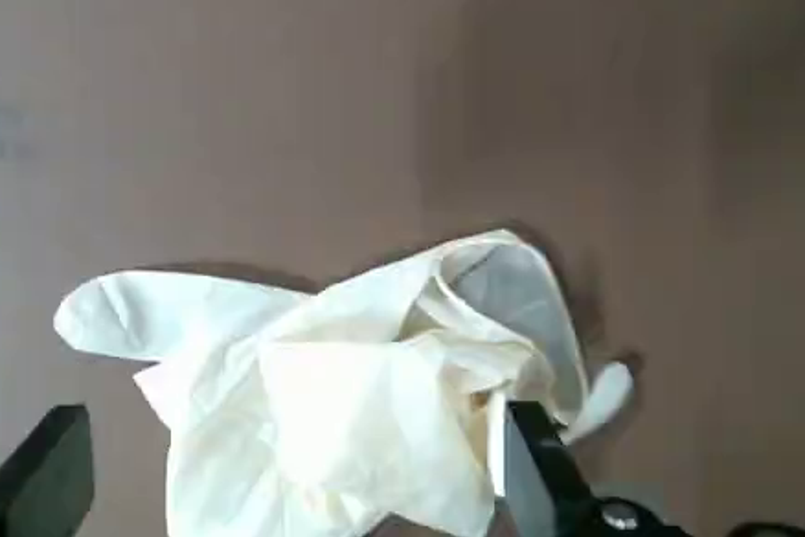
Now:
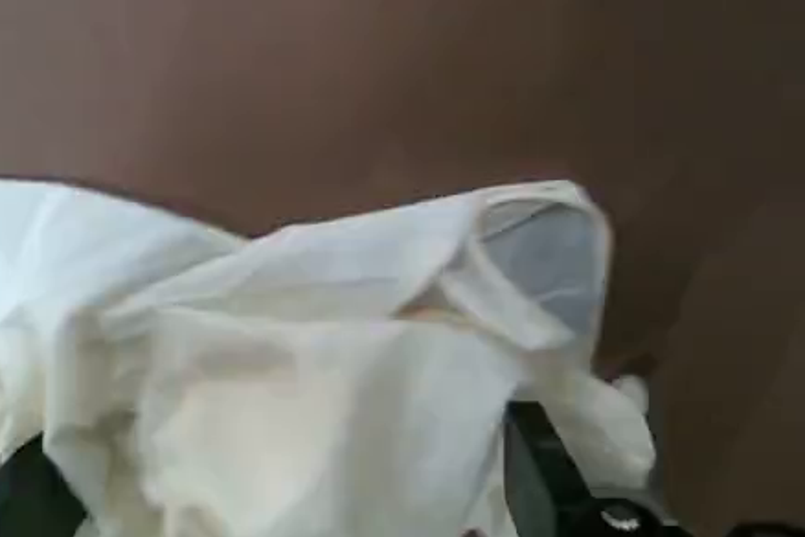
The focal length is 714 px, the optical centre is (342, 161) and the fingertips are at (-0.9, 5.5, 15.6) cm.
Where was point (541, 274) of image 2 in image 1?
[513, 294]
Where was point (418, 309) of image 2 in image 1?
[417, 330]
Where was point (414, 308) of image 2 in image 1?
[414, 329]
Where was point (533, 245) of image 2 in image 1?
[498, 274]
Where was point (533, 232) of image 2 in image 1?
[495, 265]
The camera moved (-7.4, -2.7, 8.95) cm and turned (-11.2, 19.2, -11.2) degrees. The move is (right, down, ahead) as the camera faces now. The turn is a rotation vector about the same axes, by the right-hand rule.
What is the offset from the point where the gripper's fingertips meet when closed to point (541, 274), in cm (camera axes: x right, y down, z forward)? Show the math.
Same point in image 1: (513, 294)
Lens distortion: small
With the camera's turn undone = (513, 294) rotated by (11.2, -19.2, 11.2) degrees = (256, 158)
Parallax in x = 256 - 541 = -285 px
Pixels from centre = 256 - 342 = -86 px
Depth = (focal length * move right - pixels from centre * move ahead) / parallax = (714 * (-7.4) - (-86) * 8.95) / (-285) = (-5283.6 - (-769.7)) / (-285) = -4513.9 / (-285) = 15.8 cm
Right of the camera = (x - centre x) * depth / focal length = (541 - 342) * 15.8 / 714 = 4.4 cm
Down from the camera = (y - centre y) * depth / focal length = (274 - 161) * 15.8 / 714 = 2.5 cm
Offset = (right, down, depth) - fingertips = (4.4, 2.5, 15.8) - (-0.9, 5.5, 15.6) = (5.3, -3.0, 0.2) cm
Between the fingers? no
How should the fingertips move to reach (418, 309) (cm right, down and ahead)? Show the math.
Same point in image 1: (417, 330)
Lens distortion: small
With the camera's turn undone = (417, 330) rotated by (11.2, -19.2, 11.2) degrees = (155, 177)
Parallax in x = 155 - 418 = -263 px
Pixels from centre = 155 - 342 = -187 px
Depth = (focal length * move right - pixels from centre * move ahead) / parallax = (714 * (-7.4) - (-187) * 8.95) / (-263) = (-5283.6 - (-1673.65)) / (-263) = -3609.95 / (-263) = 13.7 cm
Right of the camera = (x - centre x) * depth / focal length = (418 - 342) * 13.7 / 714 = 1.5 cm
Down from the camera = (y - centre y) * depth / focal length = (309 - 161) * 13.7 / 714 = 2.8 cm
Offset = (right, down, depth) - fingertips = (1.5, 2.8, 13.7) - (-0.9, 5.5, 15.6) = (2.4, -2.7, -1.9) cm
Between the fingers? no
